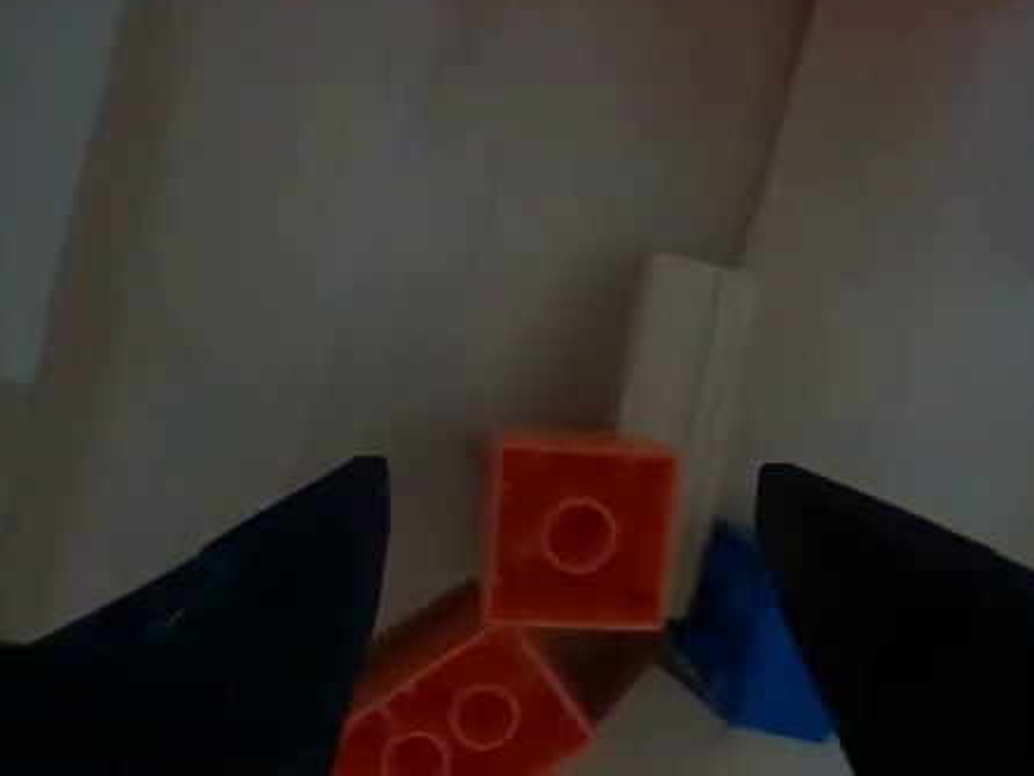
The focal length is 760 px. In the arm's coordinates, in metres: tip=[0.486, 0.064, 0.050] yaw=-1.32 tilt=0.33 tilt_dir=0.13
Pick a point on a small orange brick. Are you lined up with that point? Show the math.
Small orange brick: pixel (578, 534)
Spot straight below the gripper: (567, 464)
Gap right in the picture ≈ 0.002 m
Gap up in the picture ≈ -0.012 m
Picture right, in the arm's axes = (cos(yaw), sin(yaw)) = (cos(-1.32), sin(-1.32)) = (0.248, -0.969)
Picture up, in the arm's axes = (-sin(yaw), cos(yaw)) = (0.969, 0.248)
Move = gap right × picture right + gap up × picture up = 0.002 × (0.248, -0.969) + (-0.012) × (0.969, 0.248) = (-0.011, -0.005) m
New position = tip + move = (0.486, 0.064) + (-0.011, -0.005) = (0.475, 0.059) m
Distance to move = √((-0.011)² + (-0.005)²) = 0.012 m
Lined up (within 0.02 m)? 0.012 < 0.02, so yes
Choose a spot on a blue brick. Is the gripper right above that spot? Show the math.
Blue brick: pixel (738, 634)
Spot straight below the gripper: (567, 464)
Gap right in the picture ≈ 0.034 m
Gap up in the picture ≈ -0.035 m
Picture right, in the arm's axes = (cos(yaw), sin(yaw)) = (cos(-1.32), sin(-1.32)) = (0.248, -0.969)
Picture up, in the arm's axes = (-sin(yaw), cos(yaw)) = (0.969, 0.248)
Move = gap right × picture right + gap up × picture up = 0.034 × (0.248, -0.969) + (-0.035) × (0.969, 0.248) = (-0.025, -0.042) m
New position = tip + move = (0.486, 0.064) + (-0.025, -0.042) = (0.461, 0.022) m
Distance to move = √((-0.025)² + (-0.042)²) = 0.049 m
Lined up (within 0.02 m)? 0.049 ≥ 0.02, so no
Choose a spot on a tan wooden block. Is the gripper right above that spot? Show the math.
Tan wooden block: pixel (695, 379)
Spot straight below the gripper: (567, 464)
Gap right in the picture ≈ 0.028 m
Gap up in the picture ≈ 0.012 m
Picture right, in the arm's axes = (cos(yaw), sin(yaw)) = (cos(-1.32), sin(-1.32)) = (0.248, -0.969)
Picture up, in the arm's axes = (-sin(yaw), cos(yaw)) = (0.969, 0.248)
Move = gap right × picture right + gap up × picture up = 0.028 × (0.248, -0.969) + 0.012 × (0.969, 0.248) = (0.019, -0.024) m
New position = tip + move = (0.486, 0.064) + (0.019, -0.024) = (0.505, 0.040) m
Distance to move = √(0.019² + (-0.024)²) = 0.031 m
Lined up (within 0.02 m)? 0.031 ≥ 0.02, so no
